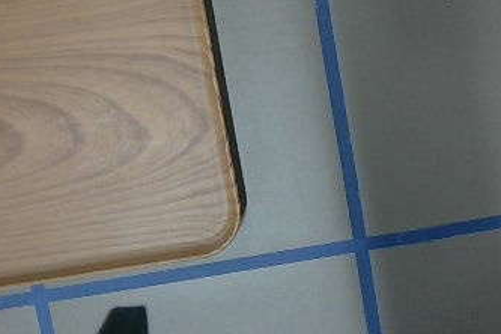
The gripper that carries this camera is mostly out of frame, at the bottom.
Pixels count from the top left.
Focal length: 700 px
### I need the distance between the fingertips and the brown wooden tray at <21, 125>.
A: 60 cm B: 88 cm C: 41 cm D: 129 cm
C

